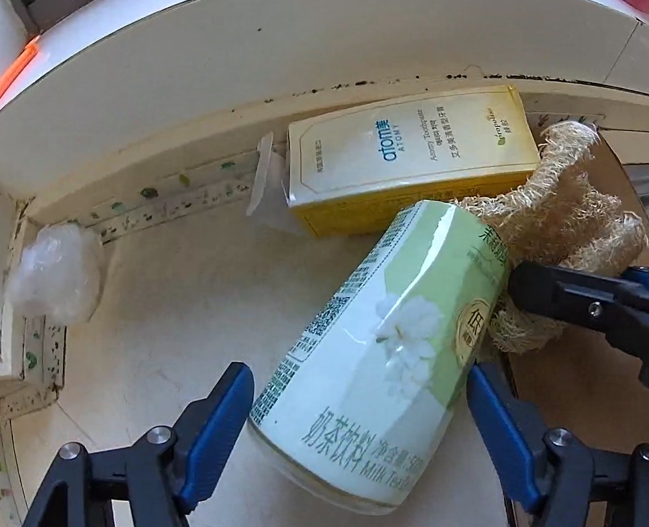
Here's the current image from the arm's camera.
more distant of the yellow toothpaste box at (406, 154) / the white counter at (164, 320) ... white counter
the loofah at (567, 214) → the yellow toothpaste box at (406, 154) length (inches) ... 2.9
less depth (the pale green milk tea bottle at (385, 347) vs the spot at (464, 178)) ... pale green milk tea bottle at (385, 347)
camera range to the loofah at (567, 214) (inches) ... 4.4
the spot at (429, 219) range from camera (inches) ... 4.7
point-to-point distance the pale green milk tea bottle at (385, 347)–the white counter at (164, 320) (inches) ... 4.8
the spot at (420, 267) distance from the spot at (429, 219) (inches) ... 0.8
